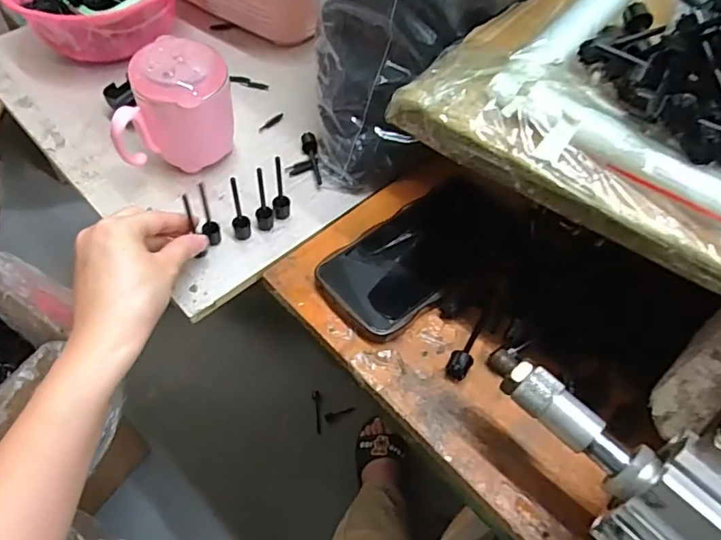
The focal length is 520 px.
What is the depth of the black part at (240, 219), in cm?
41.2
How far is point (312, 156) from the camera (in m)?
0.473
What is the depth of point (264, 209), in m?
0.412
